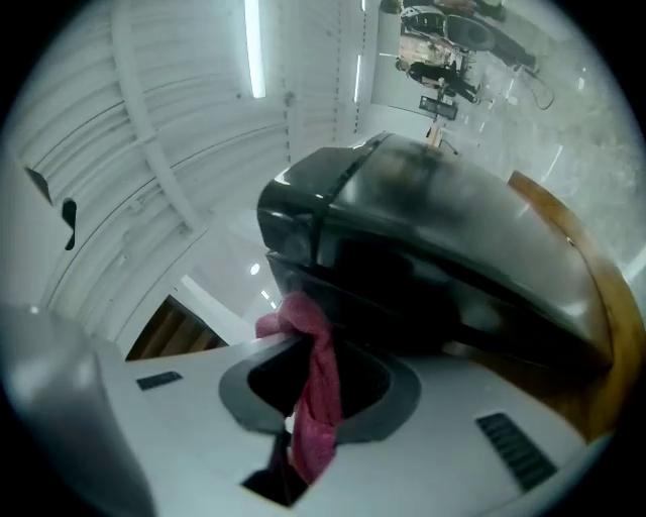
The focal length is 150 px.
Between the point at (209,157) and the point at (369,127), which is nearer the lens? The point at (209,157)
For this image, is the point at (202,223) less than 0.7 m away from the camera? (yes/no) No
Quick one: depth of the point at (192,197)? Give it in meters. 1.30 m
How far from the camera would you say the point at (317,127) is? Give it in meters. 2.64 m
